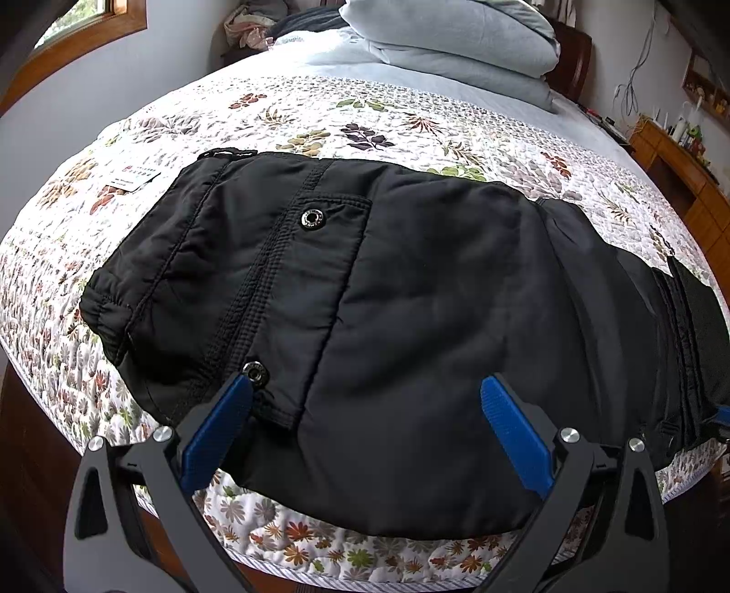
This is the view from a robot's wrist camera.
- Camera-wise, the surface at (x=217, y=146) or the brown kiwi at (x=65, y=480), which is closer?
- There isn't a brown kiwi in this view.
- How far into the scene is the black padded pants at (x=410, y=297), counting from the camera?
- 0.145 m
- Find a floral quilt and give the pixel.
- (x=319, y=114)
